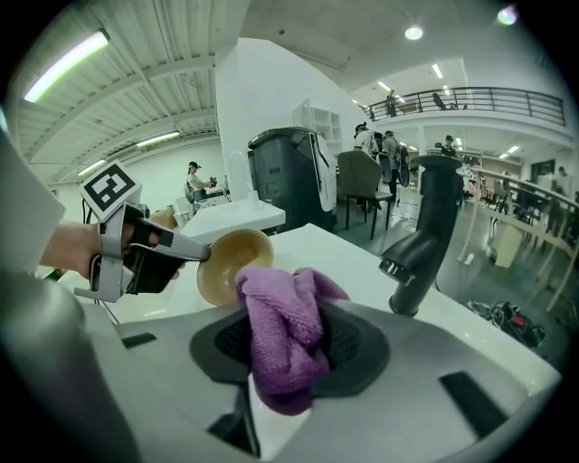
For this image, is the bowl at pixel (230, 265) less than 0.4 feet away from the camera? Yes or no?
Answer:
No.
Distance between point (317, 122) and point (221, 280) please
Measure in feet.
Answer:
Roughly 8.9 feet.
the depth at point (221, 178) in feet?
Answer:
Roughly 11.9 feet.
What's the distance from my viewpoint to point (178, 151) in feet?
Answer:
Roughly 9.4 feet.
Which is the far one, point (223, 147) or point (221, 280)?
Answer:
Point (223, 147).
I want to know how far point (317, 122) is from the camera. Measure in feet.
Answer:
Roughly 6.6 feet.
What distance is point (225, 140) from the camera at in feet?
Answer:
Roughly 3.8 feet.
